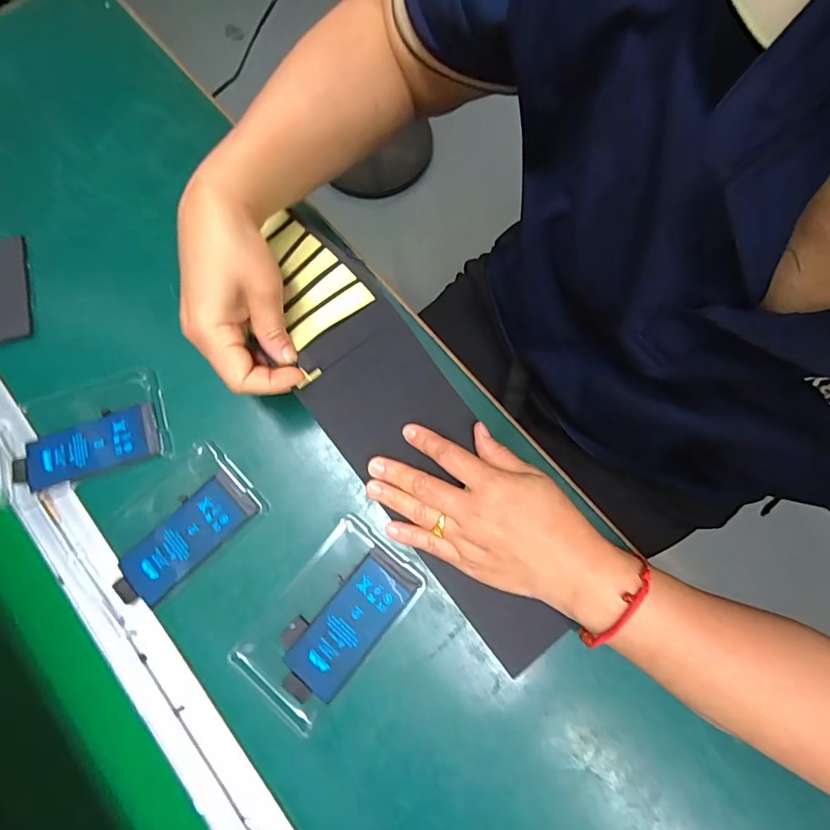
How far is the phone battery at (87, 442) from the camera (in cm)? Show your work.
Endpoints: (13, 472), (158, 427)
True size ≈ 12.0 cm
Size in the image = √((158 − 13)² + (472 − 427)²) = 152 px
Focal length ≈ 450 px
Depth = focal length × true size ÷ size in the image = 450 × 12.0 ÷ 152 = 35.5 cm
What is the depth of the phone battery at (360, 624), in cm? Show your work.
Endpoints: (400, 564), (301, 685)
True size ≈ 11.1 cm
Size in the image = √((400 − 301)² + (685 − 564)²) = 156 px
Depth = focal length × true size ÷ size in the image = 450 × 11.1 ÷ 156 = 32.0 cm
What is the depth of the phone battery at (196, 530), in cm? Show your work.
Endpoints: (120, 598), (240, 488)
True size ≈ 12.2 cm
Size in the image = √((240 − 120)² + (598 − 488)²) = 163 px
Depth = focal length × true size ÷ size in the image = 450 × 12.2 ÷ 163 = 33.7 cm
